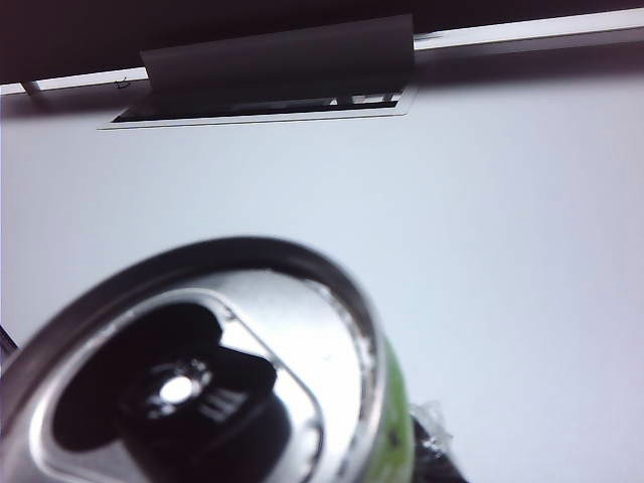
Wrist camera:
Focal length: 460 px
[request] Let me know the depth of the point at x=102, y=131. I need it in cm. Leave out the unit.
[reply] 56.7
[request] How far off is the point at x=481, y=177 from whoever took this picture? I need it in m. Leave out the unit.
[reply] 0.318
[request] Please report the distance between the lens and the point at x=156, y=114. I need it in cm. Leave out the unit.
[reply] 56.7
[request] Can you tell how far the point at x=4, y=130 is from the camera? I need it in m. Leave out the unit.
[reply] 0.673
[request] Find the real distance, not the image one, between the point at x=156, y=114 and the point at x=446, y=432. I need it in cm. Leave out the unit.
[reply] 51.5
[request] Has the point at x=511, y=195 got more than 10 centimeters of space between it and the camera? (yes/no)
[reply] yes
